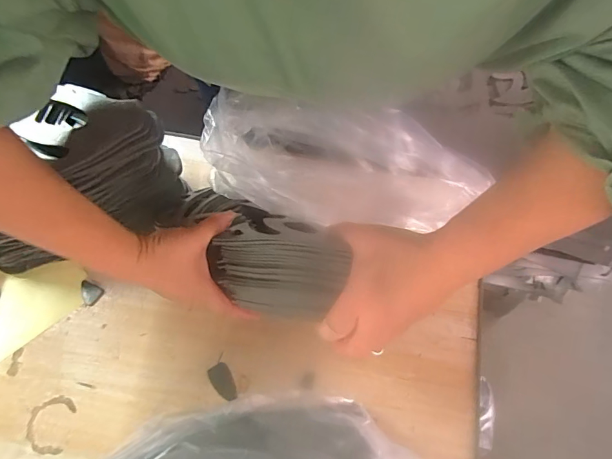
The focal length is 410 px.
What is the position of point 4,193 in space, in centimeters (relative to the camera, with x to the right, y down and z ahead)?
(-21.6, -2.6, 29.1)

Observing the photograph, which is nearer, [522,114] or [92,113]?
[92,113]

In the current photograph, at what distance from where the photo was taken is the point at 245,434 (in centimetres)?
35.4

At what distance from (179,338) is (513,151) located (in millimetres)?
715

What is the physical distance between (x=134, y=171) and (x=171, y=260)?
0.10m

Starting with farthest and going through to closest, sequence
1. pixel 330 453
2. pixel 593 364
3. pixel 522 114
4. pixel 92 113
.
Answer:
pixel 593 364 > pixel 522 114 > pixel 92 113 > pixel 330 453

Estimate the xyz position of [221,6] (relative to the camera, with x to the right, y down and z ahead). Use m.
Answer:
(-0.050, -0.131, 0.240)

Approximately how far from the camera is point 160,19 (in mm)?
252

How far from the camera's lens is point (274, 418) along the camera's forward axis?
14.56 inches

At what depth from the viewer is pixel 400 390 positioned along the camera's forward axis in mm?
477

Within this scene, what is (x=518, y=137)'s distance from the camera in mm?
810

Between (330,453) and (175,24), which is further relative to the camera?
(330,453)

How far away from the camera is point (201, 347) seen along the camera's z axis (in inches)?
19.17

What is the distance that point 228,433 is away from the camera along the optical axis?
356mm

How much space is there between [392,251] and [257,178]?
17.8cm

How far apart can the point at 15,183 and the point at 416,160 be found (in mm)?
421

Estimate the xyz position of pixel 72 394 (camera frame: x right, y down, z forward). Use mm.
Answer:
(-270, 191, 471)

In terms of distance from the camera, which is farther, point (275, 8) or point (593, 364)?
point (593, 364)

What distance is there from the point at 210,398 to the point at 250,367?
0.186 feet

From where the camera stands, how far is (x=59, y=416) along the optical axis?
46.3cm

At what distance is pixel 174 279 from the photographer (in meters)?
0.38

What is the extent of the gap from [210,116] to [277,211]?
13.4 centimetres

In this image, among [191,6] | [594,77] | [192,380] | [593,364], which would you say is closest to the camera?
[191,6]
